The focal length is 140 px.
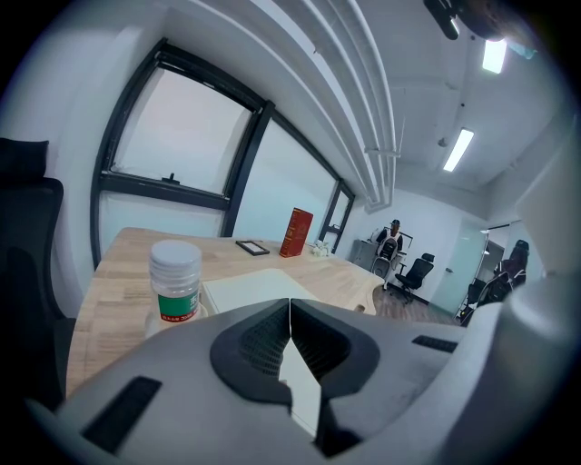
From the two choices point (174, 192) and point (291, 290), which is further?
point (174, 192)

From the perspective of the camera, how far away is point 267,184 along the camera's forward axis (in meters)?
1.22

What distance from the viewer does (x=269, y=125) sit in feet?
3.29

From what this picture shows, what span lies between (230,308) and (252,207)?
3.466 ft

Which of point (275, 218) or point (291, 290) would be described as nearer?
point (291, 290)

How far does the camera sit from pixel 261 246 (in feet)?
2.56

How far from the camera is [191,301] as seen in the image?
0.09m

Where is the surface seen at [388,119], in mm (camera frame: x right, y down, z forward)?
(810, -937, 796)

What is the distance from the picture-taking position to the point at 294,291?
1.097 feet

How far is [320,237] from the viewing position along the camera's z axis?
2.28m

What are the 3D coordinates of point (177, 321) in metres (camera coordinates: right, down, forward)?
(-0.089, 0.071, 0.079)

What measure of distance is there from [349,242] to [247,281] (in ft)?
9.86

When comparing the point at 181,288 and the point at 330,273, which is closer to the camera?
the point at 181,288

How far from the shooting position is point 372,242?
3.12m

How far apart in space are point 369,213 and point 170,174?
3.96 metres

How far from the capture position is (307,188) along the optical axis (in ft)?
5.45

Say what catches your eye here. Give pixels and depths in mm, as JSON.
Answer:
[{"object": "bottle", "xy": [176, 281], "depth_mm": 75}, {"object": "folder", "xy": [259, 290], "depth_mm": 294}]

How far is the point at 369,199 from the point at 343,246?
1319mm
